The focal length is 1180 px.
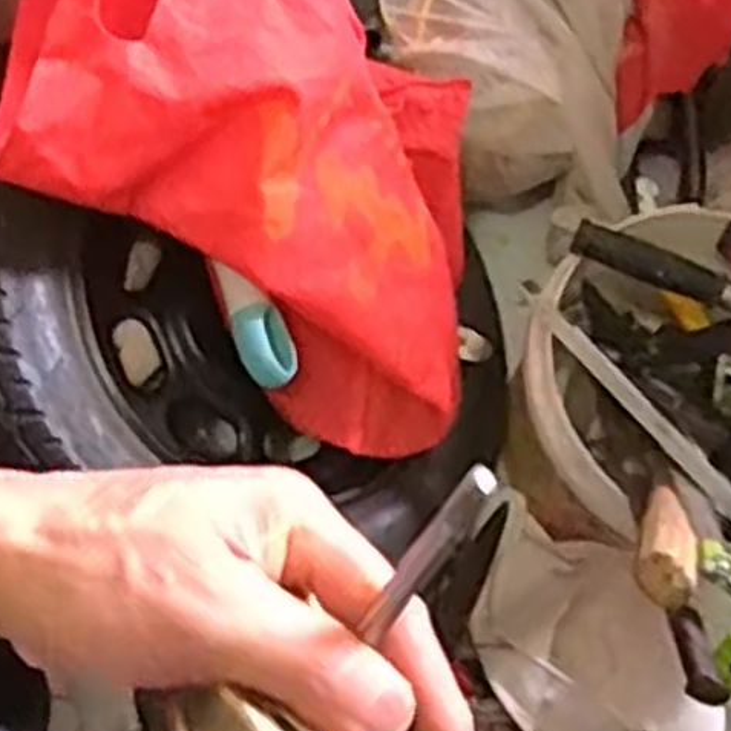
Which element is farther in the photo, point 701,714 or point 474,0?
point 474,0

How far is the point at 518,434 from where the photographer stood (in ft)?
2.726

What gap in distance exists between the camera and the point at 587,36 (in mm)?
879

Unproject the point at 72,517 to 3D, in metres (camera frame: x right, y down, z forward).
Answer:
(-0.079, 0.041, 0.313)

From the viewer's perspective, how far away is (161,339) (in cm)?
73.9

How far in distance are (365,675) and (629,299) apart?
2.016ft

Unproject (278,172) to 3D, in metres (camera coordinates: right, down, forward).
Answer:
(-0.048, -0.105, 0.638)

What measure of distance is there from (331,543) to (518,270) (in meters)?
0.628

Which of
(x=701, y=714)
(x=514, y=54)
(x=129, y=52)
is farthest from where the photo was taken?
(x=514, y=54)

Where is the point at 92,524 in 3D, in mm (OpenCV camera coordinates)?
(-72, 42, 310)

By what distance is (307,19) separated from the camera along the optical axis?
0.638 metres

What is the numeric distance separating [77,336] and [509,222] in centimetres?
40.8

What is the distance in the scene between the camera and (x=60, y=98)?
1.968 feet

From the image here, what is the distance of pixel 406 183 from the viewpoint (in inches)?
27.88

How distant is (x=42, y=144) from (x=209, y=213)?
98 millimetres

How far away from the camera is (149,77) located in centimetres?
60.6

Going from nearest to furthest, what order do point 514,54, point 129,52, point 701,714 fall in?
point 129,52, point 701,714, point 514,54

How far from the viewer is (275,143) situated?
630mm

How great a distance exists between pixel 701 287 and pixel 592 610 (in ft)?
0.732

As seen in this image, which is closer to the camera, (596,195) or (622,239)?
(622,239)

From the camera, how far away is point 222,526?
0.315 meters

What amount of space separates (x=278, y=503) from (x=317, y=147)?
0.364m
